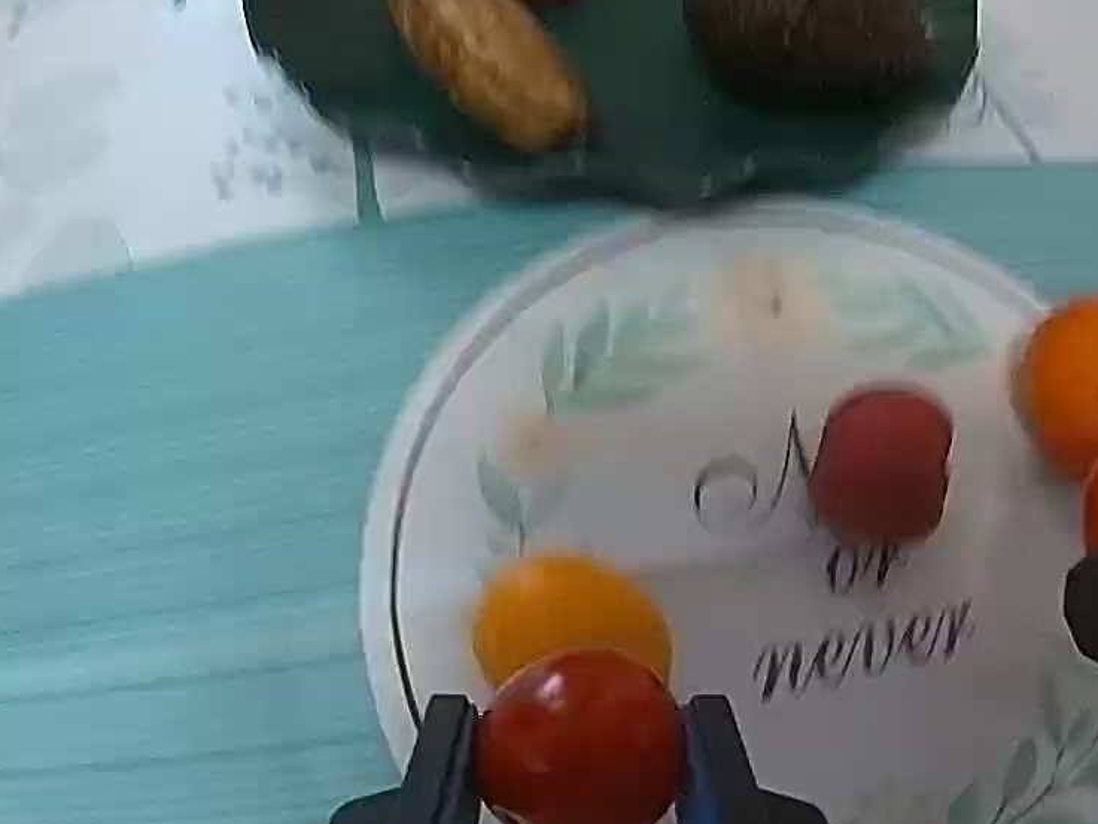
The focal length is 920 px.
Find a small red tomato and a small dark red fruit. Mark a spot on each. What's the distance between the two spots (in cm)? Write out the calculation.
Small red tomato: at (580, 745), depth: about 10.7 cm
Small dark red fruit: at (878, 483), depth: about 17.4 cm
Offset across the image: about 6.8 cm
Depth offset = 17.4 - 10.7 = 6.7 cm
Total distance = sqrt(offset across the image^2 + depth offset^2) = sqrt(6.8^2 + 6.7^2) = 9.5 cm
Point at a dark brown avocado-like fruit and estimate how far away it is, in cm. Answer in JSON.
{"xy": [794, 12], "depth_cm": 21.0}
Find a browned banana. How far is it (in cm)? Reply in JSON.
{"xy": [464, 18], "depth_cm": 22.3}
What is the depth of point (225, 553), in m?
0.194
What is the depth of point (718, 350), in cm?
21.8
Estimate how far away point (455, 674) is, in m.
0.183
